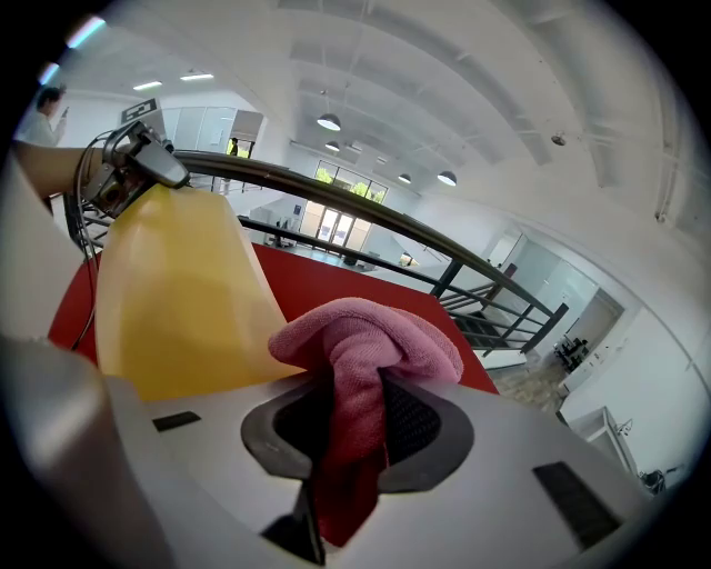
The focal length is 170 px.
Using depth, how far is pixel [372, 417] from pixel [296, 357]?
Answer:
0.059 m
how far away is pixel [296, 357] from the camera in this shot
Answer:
0.100 m
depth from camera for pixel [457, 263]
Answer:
0.831 m
